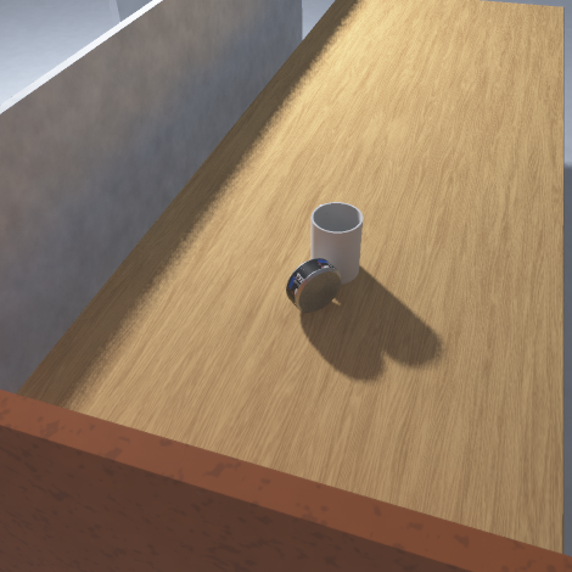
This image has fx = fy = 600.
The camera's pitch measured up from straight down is 47 degrees.
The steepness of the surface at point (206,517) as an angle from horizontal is 90 degrees.
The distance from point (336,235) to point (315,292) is 9.4 cm.
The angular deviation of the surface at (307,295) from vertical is 1 degree.
